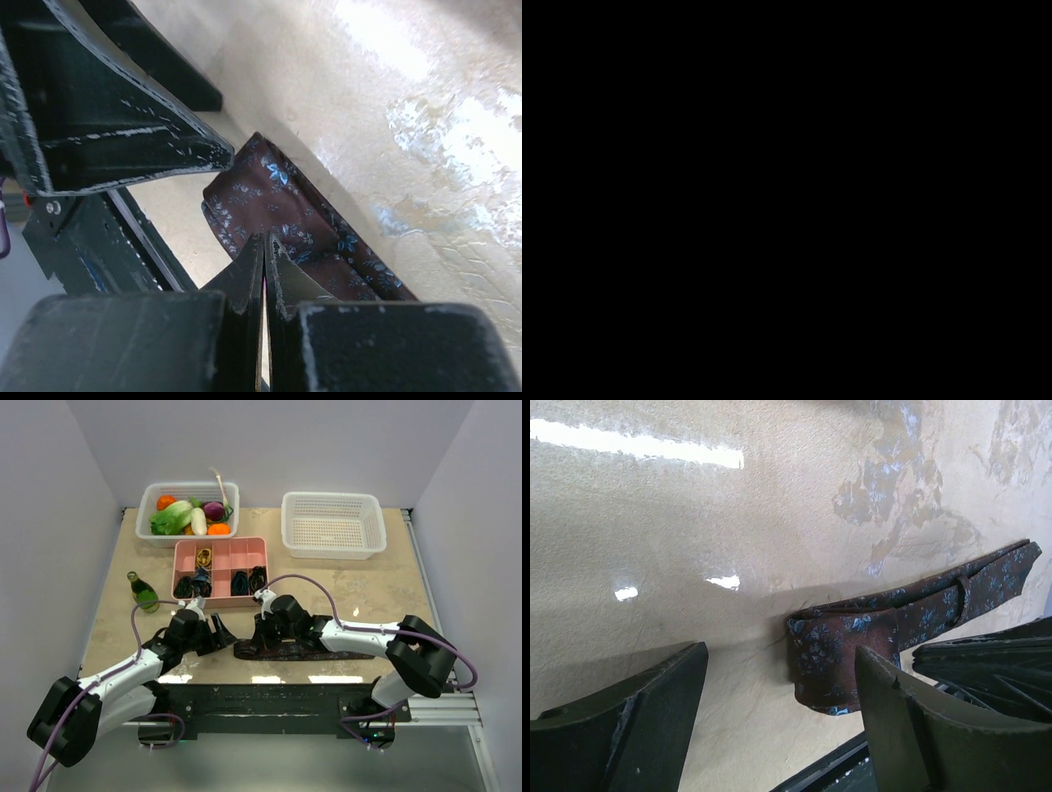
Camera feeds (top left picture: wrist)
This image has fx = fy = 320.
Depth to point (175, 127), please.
about 14.0 cm

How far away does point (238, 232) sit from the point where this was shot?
about 17.8 cm

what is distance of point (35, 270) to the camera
about 35.0 cm

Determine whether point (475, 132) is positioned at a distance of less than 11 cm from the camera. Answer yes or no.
no

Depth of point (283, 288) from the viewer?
about 8.4 cm

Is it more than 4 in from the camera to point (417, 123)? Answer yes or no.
yes

